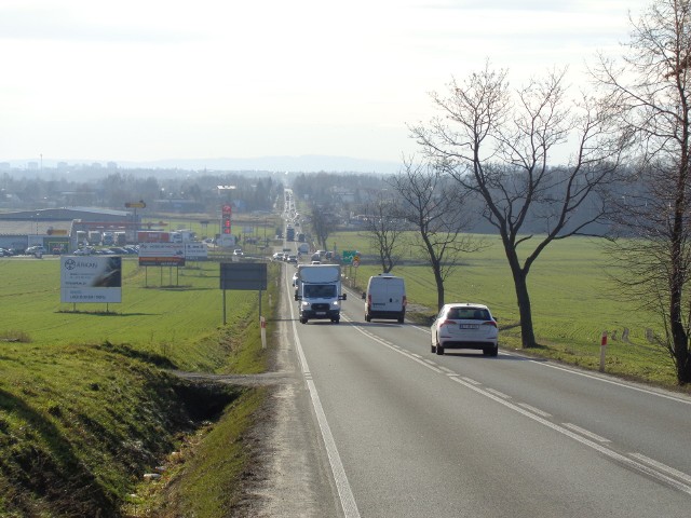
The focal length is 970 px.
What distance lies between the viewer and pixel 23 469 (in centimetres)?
969

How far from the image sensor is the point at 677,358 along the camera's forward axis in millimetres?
20875

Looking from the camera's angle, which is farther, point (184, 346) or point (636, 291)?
point (184, 346)

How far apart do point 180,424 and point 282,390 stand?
2264 mm

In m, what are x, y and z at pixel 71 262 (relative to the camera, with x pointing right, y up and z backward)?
(-19.46, -0.27, -69.25)

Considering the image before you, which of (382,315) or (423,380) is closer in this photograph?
(423,380)

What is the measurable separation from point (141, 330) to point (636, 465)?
42029 mm

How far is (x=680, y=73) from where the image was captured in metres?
20.3

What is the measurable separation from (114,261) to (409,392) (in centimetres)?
5488

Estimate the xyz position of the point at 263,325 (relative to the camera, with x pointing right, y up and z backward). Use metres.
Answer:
(-2.75, -2.24, -32.81)

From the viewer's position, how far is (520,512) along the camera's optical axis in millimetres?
8422

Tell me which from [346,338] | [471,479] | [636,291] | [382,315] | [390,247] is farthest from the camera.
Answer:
[390,247]

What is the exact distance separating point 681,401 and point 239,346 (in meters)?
24.0

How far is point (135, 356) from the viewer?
2267 centimetres

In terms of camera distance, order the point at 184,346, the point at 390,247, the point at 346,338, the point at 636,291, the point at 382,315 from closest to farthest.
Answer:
the point at 636,291 < the point at 184,346 < the point at 346,338 < the point at 382,315 < the point at 390,247

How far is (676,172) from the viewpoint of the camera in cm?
2073

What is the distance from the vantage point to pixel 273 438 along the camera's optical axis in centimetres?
1291

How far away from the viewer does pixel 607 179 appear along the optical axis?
33.8 meters

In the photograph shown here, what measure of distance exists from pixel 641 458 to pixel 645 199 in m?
11.7

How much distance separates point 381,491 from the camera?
9344 mm

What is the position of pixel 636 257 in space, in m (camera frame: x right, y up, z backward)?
(6.73, 0.04, -22.53)

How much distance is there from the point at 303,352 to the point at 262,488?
799 inches

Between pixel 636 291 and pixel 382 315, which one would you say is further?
pixel 382 315
